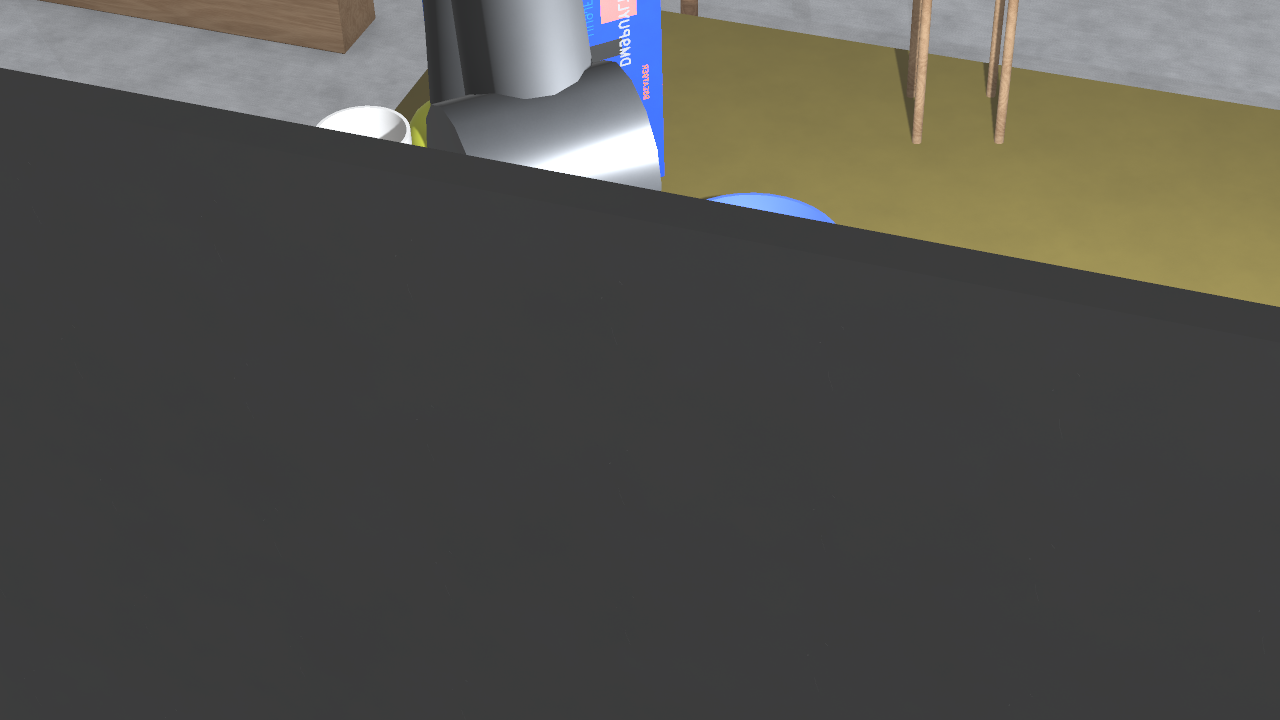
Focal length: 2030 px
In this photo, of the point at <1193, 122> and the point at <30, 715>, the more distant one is the point at <1193, 122>.
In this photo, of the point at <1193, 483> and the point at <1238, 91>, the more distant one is the point at <1238, 91>.
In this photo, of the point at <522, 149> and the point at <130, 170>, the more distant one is the point at <522, 149>.
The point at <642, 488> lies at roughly 86.2 centimeters from the camera.
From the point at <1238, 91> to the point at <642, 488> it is 248.5 centimeters.
